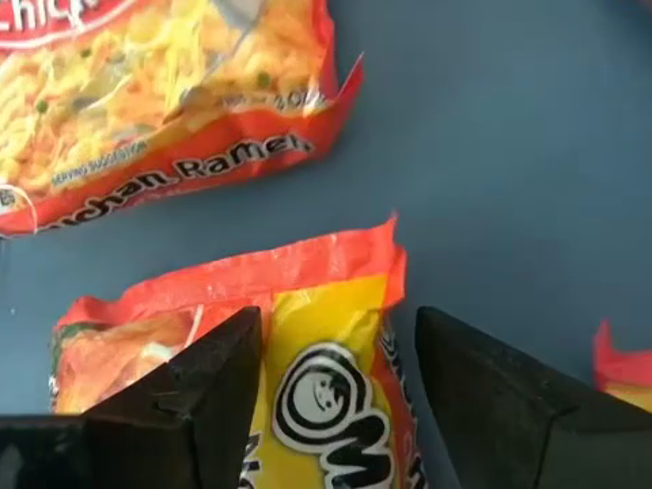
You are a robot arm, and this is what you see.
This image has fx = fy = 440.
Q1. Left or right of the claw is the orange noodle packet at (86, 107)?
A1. left

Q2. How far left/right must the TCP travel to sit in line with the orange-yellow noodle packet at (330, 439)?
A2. left by 4 millimetres

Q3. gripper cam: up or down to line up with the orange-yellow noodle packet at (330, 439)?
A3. down

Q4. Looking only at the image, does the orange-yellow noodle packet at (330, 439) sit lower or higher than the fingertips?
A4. lower

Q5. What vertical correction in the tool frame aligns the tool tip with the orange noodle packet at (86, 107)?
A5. up by 51 millimetres

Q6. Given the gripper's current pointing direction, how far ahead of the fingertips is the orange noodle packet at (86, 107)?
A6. 15 millimetres

